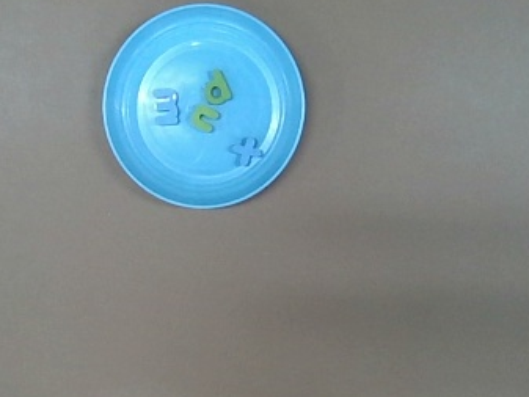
Query: Would you mind estimating how wide the blue plate at (204, 104) is?
Result: 199 millimeters.
